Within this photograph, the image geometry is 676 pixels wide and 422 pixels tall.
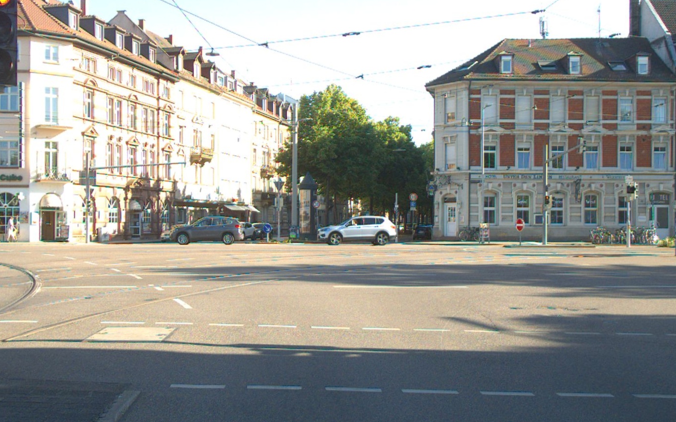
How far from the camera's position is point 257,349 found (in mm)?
8758

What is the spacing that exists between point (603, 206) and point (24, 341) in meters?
55.1

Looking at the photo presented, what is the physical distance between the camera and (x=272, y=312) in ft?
39.7

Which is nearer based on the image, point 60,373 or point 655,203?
point 60,373

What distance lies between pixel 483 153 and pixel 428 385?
192 feet

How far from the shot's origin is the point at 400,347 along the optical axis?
943cm

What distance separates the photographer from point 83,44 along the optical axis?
192 ft

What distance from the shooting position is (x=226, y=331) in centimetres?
1019

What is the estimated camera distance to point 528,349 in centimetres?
941

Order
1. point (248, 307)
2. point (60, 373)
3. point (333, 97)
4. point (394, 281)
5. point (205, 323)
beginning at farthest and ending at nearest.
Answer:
point (333, 97), point (394, 281), point (248, 307), point (205, 323), point (60, 373)

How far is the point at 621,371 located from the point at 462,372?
1.70 meters

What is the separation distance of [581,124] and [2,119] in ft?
137

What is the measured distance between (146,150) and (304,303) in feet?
197

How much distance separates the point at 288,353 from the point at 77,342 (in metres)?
2.38

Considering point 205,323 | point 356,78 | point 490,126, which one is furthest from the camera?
point 490,126

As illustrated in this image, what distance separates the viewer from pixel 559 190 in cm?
5889

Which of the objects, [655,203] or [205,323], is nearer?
[205,323]

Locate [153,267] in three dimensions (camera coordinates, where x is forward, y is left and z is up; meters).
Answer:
(22.27, 5.21, -1.52)

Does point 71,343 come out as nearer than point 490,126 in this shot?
Yes

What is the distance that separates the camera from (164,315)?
1154 centimetres

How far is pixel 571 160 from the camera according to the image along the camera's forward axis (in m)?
58.9

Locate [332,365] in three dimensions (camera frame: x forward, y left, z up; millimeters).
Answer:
(8153, 62, -1508)

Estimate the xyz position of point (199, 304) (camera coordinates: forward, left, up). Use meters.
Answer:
(12.85, 2.26, -1.45)
